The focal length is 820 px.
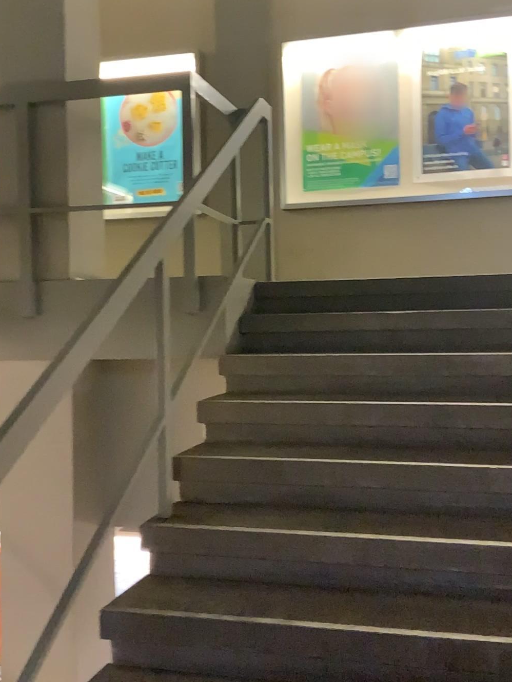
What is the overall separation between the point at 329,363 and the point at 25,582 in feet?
5.58

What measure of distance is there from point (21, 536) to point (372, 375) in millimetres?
1727

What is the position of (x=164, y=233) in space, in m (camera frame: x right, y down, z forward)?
(-0.31, -0.37, 2.78)

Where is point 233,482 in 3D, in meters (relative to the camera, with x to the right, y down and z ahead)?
(-0.08, 0.48, 2.82)

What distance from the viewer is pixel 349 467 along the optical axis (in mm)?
2770

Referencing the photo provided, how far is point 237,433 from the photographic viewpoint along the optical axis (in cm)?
309

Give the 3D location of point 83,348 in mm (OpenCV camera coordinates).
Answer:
(-440, 18, 2098)

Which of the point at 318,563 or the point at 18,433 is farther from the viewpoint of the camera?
the point at 318,563

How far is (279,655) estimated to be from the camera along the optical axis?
2216 millimetres

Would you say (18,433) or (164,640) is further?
(164,640)

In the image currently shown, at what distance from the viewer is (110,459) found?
12.9 ft

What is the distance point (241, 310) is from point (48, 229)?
3.14ft

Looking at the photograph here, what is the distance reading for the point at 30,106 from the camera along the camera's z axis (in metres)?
3.70

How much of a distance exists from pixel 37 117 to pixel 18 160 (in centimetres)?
21

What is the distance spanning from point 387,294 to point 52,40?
1.95m

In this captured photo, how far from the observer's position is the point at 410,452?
2835 mm

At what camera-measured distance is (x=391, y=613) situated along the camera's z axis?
2.24 meters

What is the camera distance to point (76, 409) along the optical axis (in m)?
3.91

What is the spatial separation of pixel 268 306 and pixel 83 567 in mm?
1485

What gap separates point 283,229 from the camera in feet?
14.3
